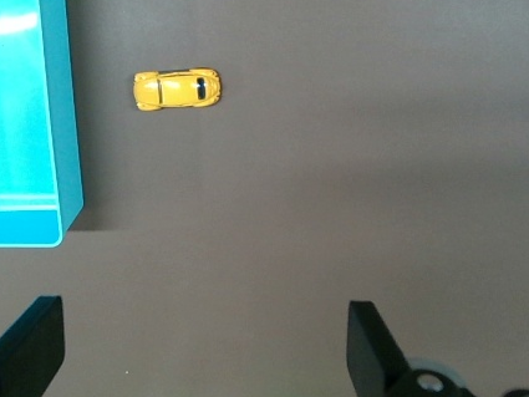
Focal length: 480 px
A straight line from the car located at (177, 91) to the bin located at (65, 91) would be 13.6 centimetres long.
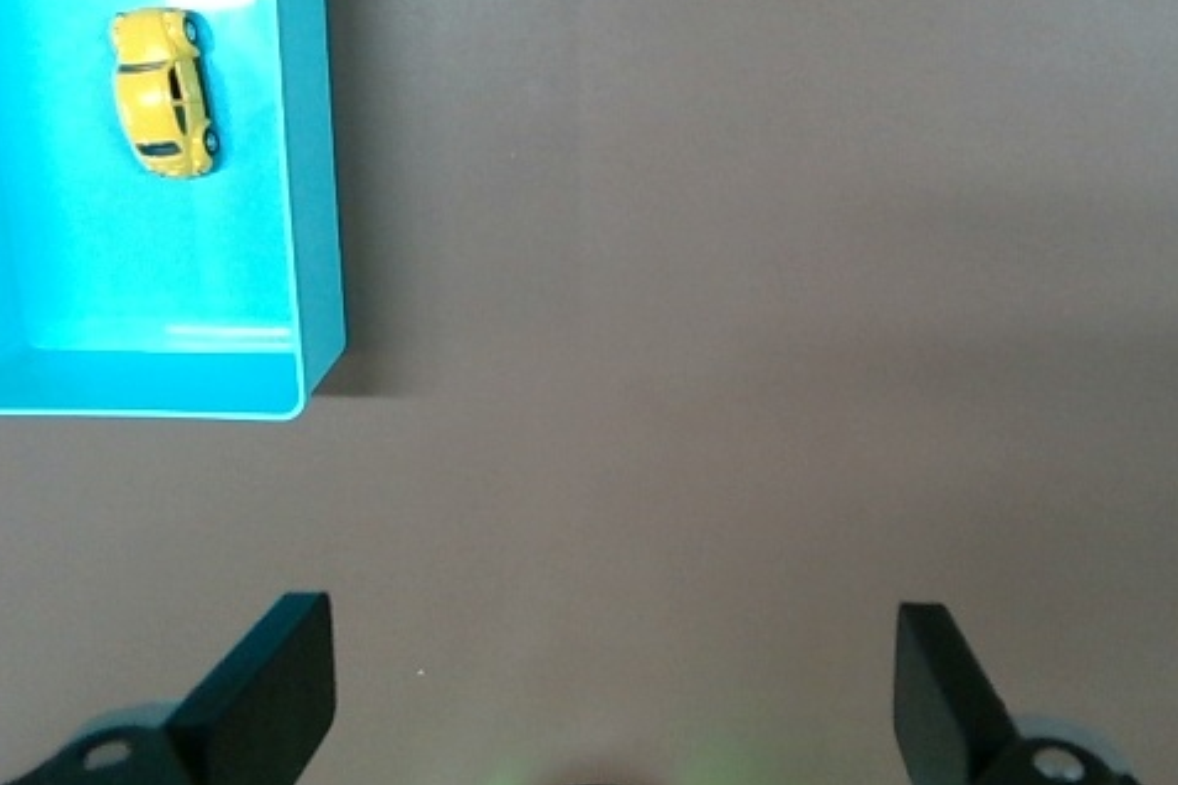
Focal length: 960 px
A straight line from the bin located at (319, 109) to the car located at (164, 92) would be 9.2 centimetres long.
